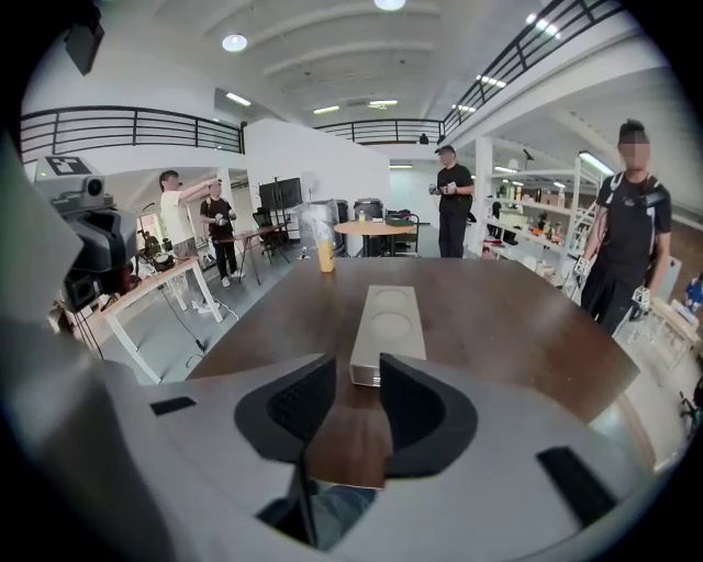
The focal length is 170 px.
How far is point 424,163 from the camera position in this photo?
16.662 feet

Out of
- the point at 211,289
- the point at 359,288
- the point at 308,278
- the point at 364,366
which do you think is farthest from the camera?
the point at 211,289

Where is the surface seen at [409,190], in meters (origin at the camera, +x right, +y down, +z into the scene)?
(2.047, -3.166, 5.594)

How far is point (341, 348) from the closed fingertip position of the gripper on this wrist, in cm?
25.8

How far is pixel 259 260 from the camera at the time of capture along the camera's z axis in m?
3.347

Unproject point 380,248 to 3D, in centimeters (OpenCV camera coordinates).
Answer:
(48.3, -49.0, 296.2)

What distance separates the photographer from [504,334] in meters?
0.315

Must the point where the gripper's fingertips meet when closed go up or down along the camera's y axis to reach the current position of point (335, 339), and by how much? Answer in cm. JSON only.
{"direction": "down", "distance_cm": 9.5}

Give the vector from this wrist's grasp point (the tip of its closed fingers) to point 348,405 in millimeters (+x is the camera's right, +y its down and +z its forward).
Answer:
(-2, 160, 123)

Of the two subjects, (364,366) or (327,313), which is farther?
(327,313)

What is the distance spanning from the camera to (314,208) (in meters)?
2.642

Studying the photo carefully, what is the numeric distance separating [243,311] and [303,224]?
1.766 metres

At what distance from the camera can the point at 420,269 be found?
2.197 feet

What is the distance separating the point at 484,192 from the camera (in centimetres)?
244.0

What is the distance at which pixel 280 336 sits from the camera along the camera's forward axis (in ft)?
1.235

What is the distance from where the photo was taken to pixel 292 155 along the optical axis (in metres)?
3.535

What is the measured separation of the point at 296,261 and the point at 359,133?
4.952 m

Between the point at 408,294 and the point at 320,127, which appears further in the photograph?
the point at 320,127

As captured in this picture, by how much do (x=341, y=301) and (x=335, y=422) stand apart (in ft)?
1.086

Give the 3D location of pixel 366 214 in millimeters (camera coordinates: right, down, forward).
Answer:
(237, -1177, 3077)

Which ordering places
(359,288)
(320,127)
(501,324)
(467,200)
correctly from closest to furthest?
(501,324)
(359,288)
(467,200)
(320,127)

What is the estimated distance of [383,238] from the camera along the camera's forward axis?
9.743 feet

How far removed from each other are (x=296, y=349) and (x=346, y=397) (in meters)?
0.158

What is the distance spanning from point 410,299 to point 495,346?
234mm

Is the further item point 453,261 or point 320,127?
point 320,127

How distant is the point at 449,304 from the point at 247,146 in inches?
232.47

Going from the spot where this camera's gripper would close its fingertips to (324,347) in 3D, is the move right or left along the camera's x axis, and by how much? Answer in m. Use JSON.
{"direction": "left", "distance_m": 0.058}
